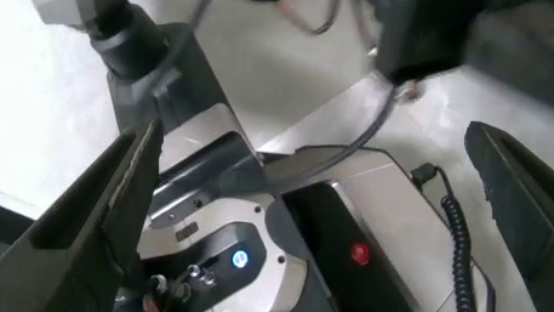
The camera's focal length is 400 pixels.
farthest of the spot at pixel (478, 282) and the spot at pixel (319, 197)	the spot at pixel (319, 197)
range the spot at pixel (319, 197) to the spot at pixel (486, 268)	33.2 cm
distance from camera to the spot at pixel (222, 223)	58.2 cm
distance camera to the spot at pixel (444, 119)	83.1 cm
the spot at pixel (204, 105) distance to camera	64.2 cm
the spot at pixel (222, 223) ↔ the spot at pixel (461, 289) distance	44.6 cm
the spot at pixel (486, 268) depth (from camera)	70.1 cm
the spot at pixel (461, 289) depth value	70.5 cm
